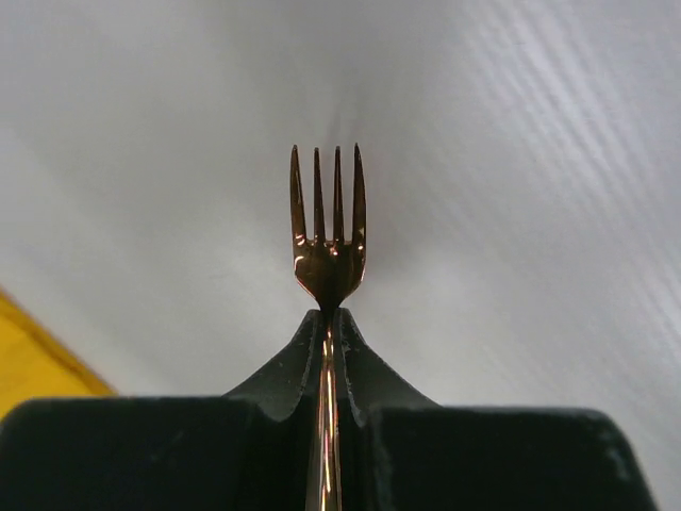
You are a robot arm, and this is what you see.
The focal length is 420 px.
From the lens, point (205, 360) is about 8 inches away.
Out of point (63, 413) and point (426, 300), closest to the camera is point (63, 413).
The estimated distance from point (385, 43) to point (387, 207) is 2 inches.
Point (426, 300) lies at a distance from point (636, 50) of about 4 inches.
